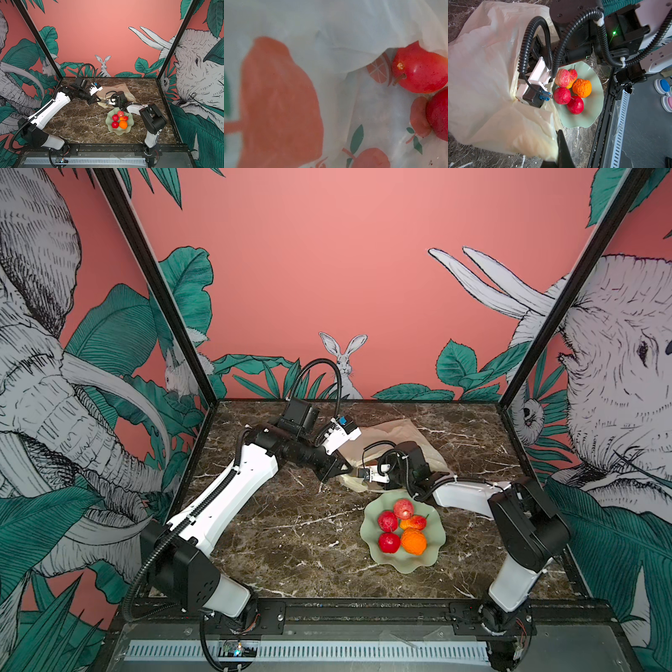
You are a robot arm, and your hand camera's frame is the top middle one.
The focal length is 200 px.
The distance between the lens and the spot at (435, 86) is 191 mm.
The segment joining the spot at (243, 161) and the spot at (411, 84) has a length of 145 mm.
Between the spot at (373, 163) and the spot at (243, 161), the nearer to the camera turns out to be the spot at (243, 161).
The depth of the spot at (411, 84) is 194 mm.
